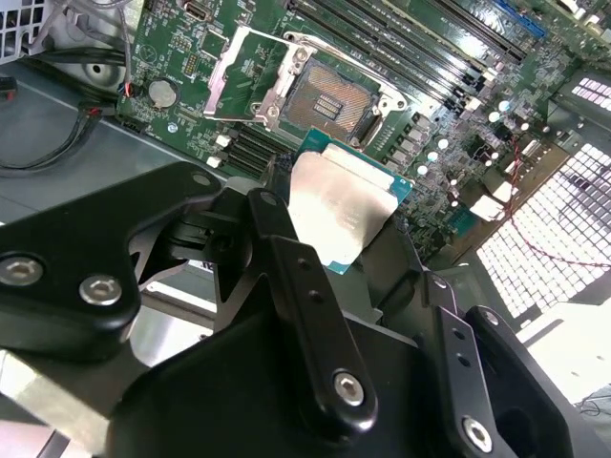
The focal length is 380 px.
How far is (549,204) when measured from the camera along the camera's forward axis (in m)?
0.27

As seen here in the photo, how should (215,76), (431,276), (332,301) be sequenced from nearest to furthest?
(332,301)
(431,276)
(215,76)

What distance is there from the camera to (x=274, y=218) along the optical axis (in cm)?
10.8

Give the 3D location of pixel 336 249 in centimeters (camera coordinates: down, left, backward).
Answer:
(1.0, -1.4, -16.4)

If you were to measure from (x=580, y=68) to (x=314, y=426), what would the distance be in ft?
1.04

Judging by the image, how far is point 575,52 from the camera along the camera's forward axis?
254 millimetres

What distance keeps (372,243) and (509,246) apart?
7.05 inches

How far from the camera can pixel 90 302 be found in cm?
6.1

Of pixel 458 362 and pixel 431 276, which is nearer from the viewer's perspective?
pixel 458 362

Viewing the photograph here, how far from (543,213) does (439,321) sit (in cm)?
22.2

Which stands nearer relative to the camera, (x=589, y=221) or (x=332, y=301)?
(x=332, y=301)

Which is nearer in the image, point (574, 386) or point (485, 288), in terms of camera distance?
point (485, 288)

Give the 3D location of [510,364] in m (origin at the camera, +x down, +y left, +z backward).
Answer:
(0.037, -0.055, -0.101)

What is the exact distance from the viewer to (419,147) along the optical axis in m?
0.30

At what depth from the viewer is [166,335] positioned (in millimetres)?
404

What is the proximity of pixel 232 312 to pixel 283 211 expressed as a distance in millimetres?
33

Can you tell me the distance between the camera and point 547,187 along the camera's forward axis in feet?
0.91

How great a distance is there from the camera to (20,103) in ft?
0.85

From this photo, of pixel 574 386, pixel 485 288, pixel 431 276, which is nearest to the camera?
pixel 431 276

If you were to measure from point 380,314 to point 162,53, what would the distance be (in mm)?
239

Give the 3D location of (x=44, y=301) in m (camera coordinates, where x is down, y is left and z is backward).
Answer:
(0.012, 0.040, -0.057)

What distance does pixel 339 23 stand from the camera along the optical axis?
9.94 inches

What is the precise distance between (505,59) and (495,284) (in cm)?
16.3
